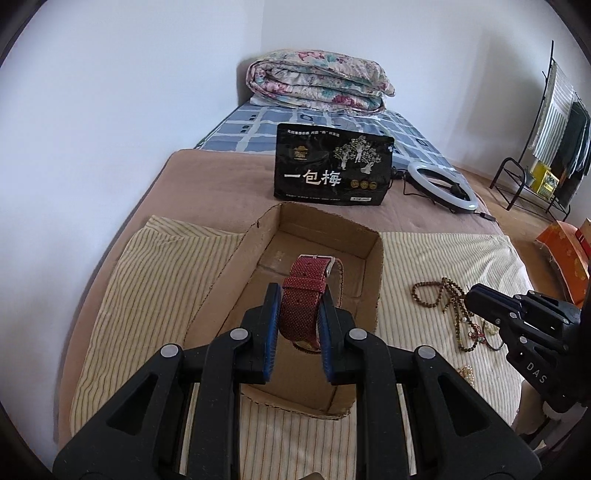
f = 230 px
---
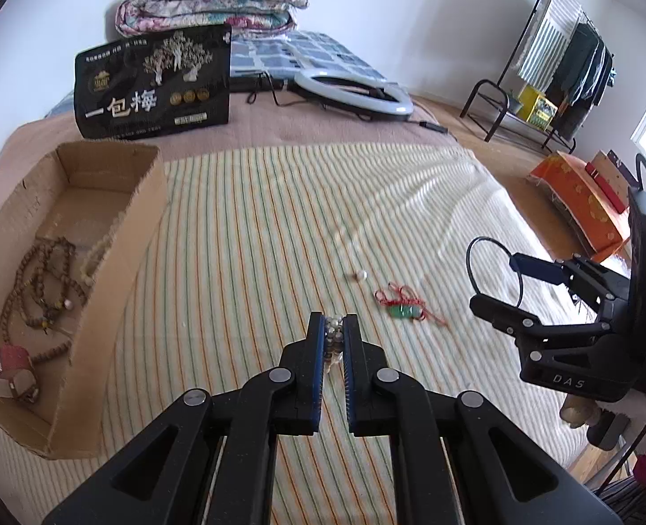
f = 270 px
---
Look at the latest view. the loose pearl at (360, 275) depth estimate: 235 mm.
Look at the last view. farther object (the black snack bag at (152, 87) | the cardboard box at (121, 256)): The black snack bag.
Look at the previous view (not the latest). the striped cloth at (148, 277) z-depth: 282 mm.
